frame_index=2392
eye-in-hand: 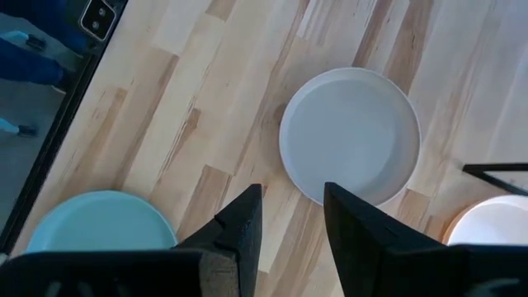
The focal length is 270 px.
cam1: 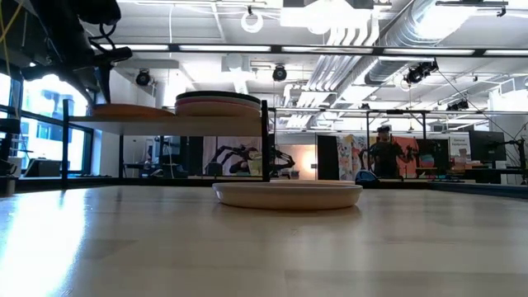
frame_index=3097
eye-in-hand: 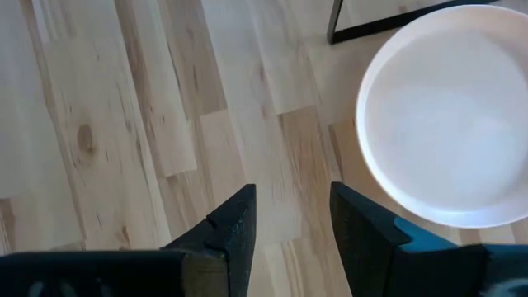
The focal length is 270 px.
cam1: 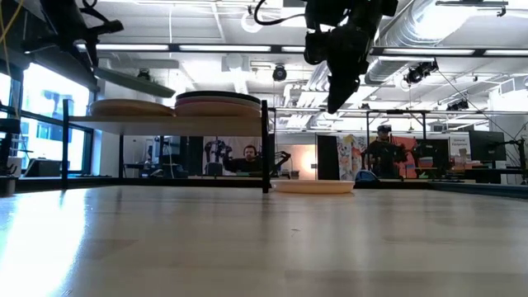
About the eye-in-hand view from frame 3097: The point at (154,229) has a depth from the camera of 26.8 cm.
